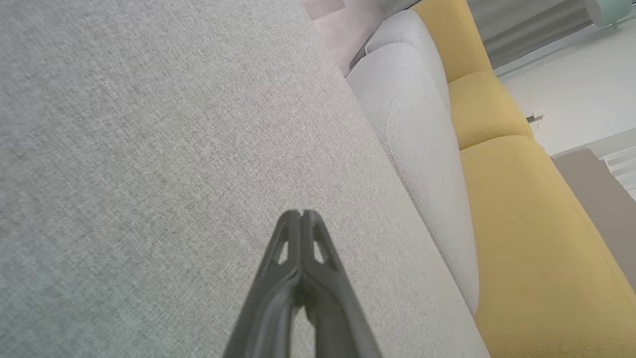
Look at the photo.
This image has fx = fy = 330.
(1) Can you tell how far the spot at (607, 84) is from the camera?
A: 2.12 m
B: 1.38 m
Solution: A
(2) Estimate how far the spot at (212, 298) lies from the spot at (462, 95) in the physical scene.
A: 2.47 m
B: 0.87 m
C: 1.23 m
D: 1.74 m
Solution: A
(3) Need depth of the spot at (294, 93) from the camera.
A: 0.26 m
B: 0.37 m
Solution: A
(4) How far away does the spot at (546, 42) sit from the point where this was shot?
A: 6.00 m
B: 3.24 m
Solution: B
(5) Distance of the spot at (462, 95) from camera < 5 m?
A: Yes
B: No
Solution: A
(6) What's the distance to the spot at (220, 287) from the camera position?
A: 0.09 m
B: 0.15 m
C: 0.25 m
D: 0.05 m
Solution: B
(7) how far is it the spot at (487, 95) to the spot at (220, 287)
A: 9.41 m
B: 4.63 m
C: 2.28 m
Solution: C
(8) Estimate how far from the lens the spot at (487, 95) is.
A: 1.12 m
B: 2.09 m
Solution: B
